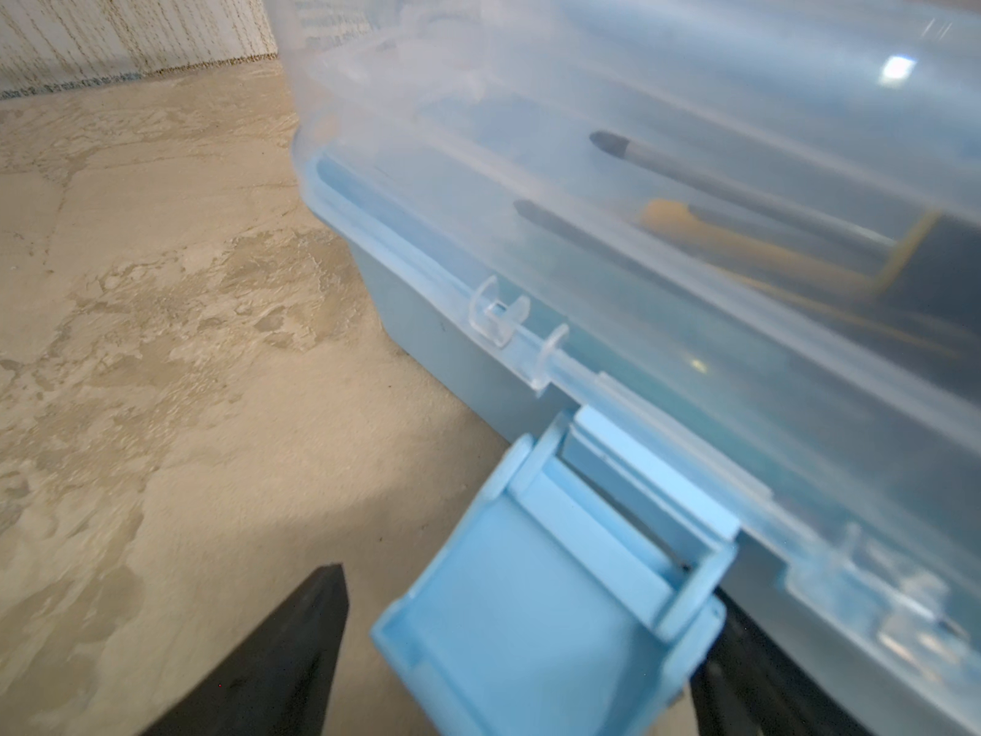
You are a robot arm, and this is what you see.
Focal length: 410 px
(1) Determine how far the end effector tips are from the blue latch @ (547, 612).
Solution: The gap is 2.2 centimetres.
